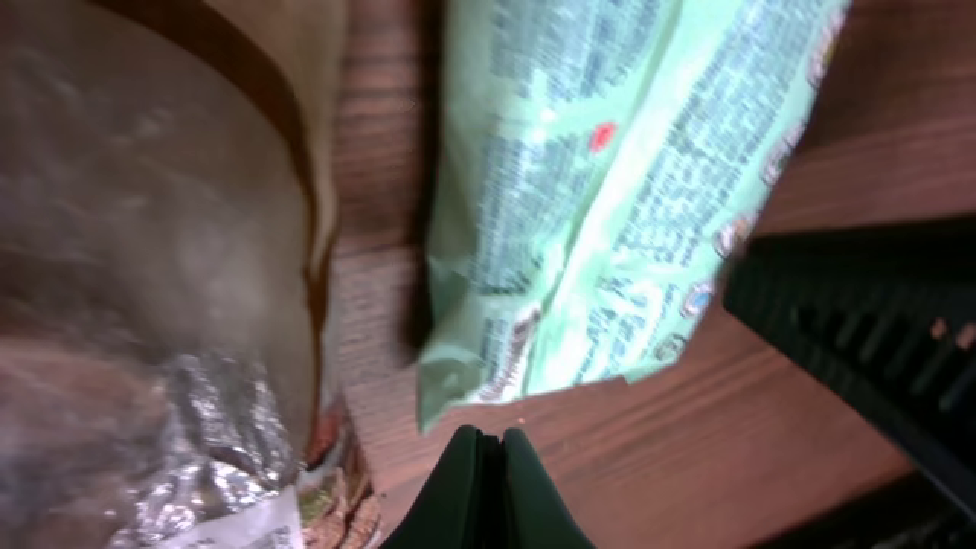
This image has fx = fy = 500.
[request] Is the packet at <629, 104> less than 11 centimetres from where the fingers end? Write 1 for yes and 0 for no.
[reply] 1
